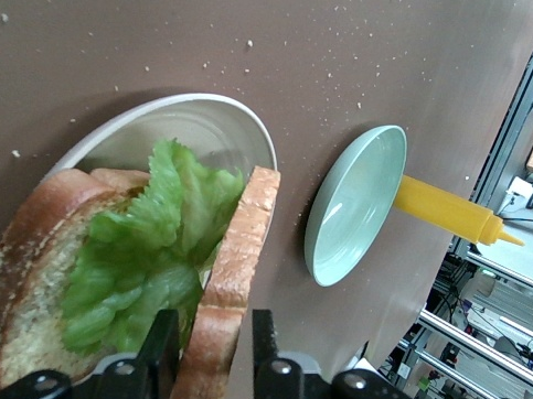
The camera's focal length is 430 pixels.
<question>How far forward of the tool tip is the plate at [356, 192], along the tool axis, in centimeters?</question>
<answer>~36.0 centimeters</answer>
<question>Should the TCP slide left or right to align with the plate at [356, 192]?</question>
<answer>Right</answer>
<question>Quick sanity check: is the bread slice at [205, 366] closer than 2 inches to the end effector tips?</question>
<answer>Yep</answer>
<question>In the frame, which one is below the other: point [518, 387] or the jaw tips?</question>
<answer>Point [518, 387]</answer>
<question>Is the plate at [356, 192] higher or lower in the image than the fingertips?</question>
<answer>Higher</answer>
